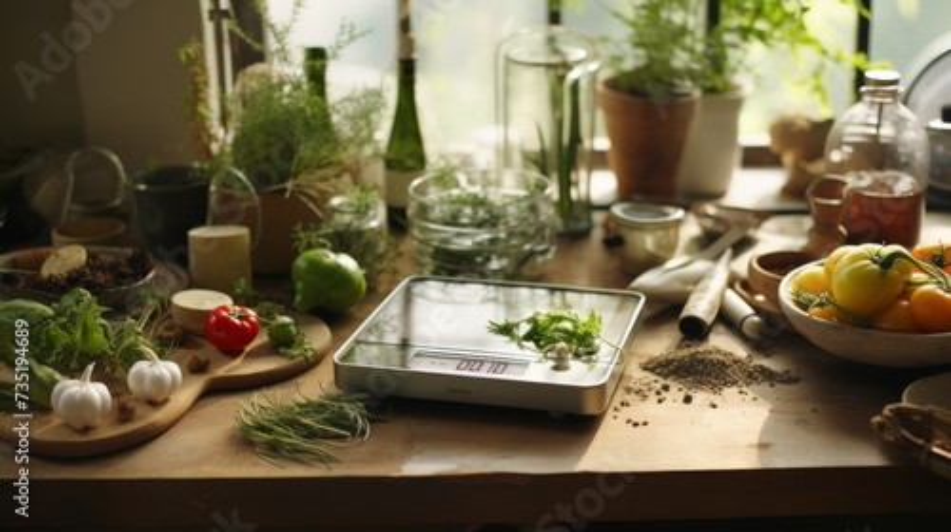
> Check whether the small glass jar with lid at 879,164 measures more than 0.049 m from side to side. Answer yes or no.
yes
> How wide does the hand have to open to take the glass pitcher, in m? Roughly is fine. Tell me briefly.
Just about 0.1 m.
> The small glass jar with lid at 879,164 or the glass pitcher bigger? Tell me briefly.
The glass pitcher, I'd say.
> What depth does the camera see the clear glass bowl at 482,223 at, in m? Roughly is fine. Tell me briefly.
It's roughly 2.4 m from the lens.
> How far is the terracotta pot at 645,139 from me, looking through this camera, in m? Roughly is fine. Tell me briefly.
Approximately 2.6 m.
